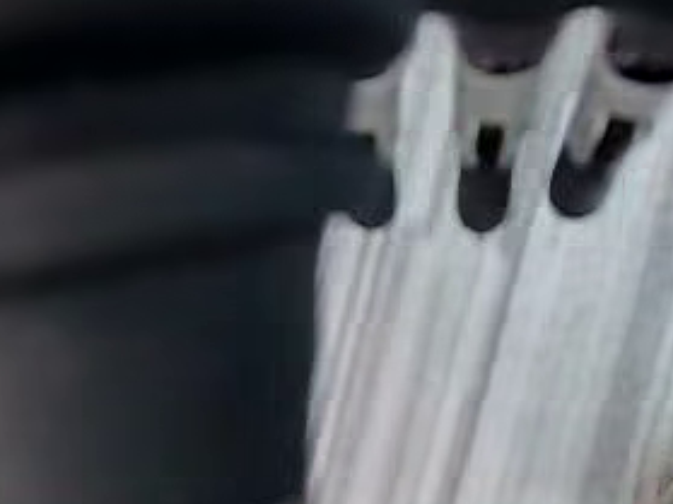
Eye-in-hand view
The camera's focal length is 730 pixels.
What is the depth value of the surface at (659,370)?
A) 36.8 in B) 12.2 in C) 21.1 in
C
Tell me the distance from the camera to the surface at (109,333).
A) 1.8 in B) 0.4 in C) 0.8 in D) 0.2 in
A
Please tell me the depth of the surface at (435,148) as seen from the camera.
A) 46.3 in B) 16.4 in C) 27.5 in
C
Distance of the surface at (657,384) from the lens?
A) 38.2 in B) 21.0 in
B
